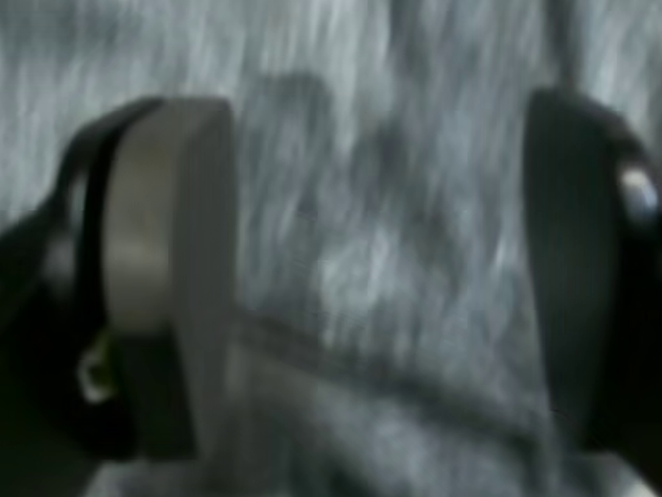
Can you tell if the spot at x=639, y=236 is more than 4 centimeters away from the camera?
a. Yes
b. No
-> a
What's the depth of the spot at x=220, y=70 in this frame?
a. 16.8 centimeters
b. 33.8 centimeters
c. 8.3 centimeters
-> a
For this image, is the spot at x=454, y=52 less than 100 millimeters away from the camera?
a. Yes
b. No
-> b
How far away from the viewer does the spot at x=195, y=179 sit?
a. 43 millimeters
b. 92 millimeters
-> b
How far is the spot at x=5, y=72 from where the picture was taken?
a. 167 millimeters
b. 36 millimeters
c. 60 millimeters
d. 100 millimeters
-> a
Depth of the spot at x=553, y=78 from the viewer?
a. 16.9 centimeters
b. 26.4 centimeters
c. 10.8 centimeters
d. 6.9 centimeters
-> a
